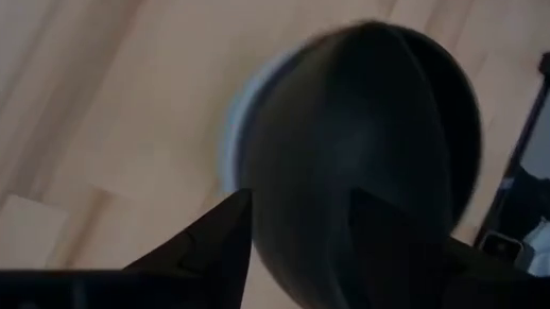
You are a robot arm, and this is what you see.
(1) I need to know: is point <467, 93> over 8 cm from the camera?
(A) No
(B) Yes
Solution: (B) Yes
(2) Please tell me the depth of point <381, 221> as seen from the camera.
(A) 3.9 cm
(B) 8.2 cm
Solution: (B) 8.2 cm
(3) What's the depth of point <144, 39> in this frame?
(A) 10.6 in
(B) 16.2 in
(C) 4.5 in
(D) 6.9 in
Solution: (A) 10.6 in
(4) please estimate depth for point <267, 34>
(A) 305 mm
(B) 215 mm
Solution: (A) 305 mm
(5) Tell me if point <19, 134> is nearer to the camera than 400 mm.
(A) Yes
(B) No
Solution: (A) Yes
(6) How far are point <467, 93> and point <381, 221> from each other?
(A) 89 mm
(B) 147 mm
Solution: (B) 147 mm
